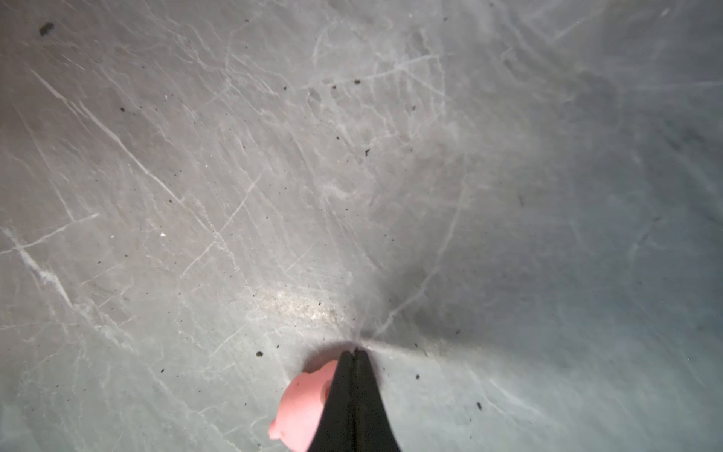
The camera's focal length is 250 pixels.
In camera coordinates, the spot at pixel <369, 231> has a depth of 5 in.
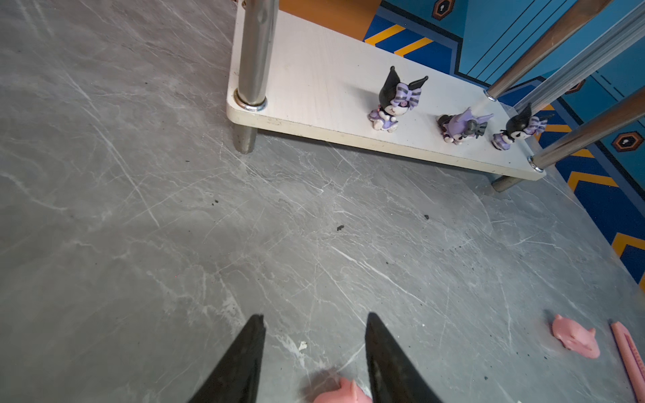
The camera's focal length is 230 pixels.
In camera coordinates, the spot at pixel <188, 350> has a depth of 7 in.
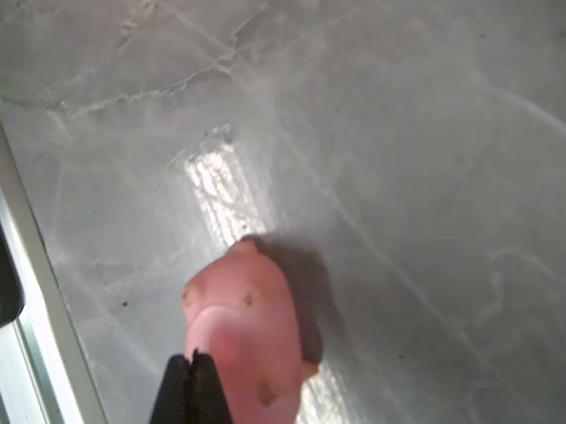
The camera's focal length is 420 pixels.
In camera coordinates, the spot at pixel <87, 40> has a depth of 5 in.
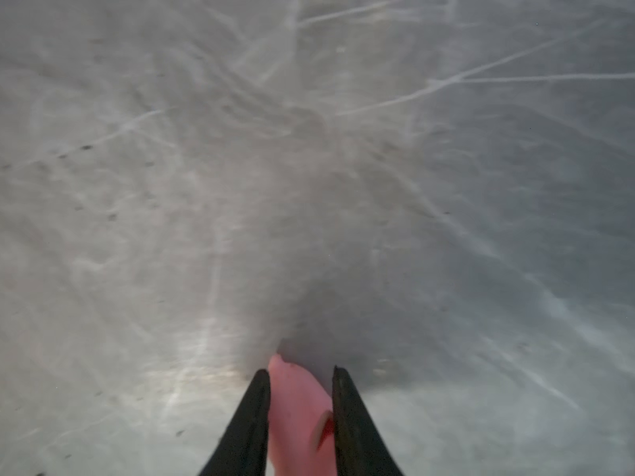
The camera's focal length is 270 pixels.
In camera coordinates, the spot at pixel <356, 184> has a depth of 5 in.
